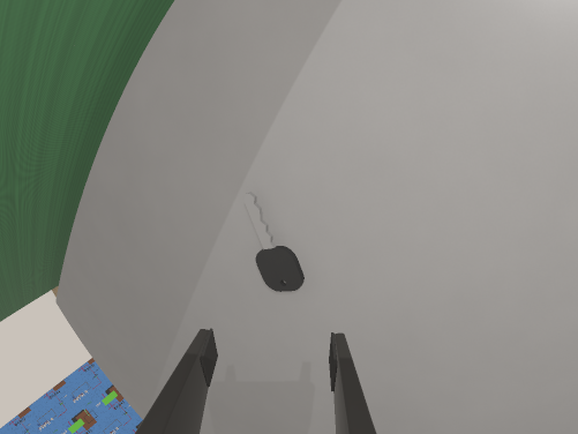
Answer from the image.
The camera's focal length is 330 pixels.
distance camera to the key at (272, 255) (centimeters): 17
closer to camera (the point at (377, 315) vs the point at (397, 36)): point at (397, 36)
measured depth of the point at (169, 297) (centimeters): 26
